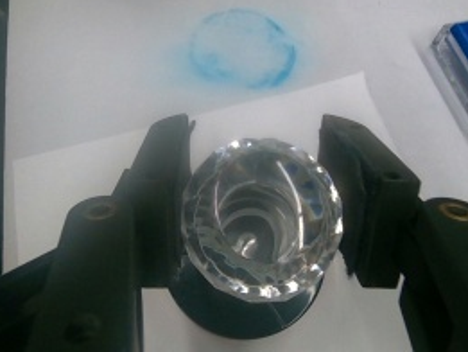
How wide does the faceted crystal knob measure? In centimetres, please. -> 3.1 cm
